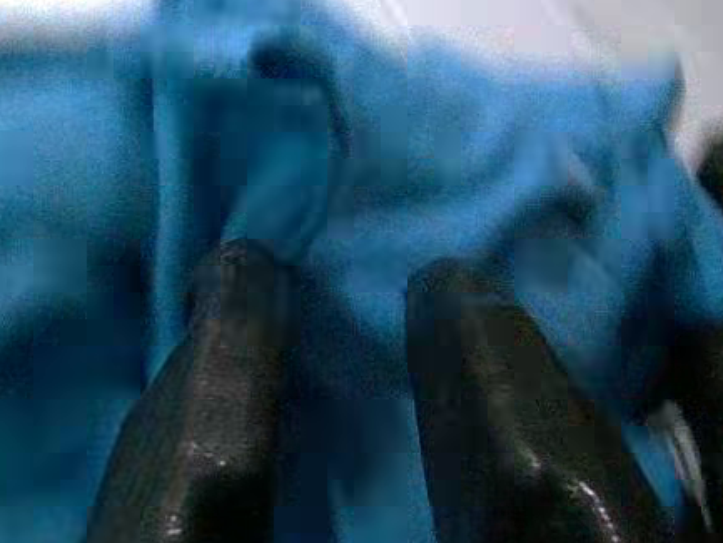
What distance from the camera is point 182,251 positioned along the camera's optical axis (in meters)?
0.101

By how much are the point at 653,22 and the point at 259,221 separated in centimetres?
42.7

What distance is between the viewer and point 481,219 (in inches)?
4.95

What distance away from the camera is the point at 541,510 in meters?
0.062

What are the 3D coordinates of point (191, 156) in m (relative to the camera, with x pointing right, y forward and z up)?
(-0.026, 0.100, 0.017)

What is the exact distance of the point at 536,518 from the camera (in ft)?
0.204

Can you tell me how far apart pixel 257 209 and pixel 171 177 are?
1.4 centimetres

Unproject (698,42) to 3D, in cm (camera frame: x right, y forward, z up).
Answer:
(21.4, 45.1, 14.7)

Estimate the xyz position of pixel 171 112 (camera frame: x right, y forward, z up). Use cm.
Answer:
(-2.8, 9.9, 2.4)

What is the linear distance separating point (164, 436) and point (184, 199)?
0.048 m

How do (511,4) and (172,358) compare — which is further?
(511,4)

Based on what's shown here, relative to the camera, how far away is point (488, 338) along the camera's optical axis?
0.249 feet

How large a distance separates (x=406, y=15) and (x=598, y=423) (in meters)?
0.313

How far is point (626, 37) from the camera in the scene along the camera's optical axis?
1.369ft

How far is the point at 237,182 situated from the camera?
105 millimetres

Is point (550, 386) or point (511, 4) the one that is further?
point (511, 4)

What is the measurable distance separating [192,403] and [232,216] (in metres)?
0.048

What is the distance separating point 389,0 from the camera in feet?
1.154

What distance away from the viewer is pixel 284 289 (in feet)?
0.286

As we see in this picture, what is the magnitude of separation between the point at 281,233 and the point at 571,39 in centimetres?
33.8
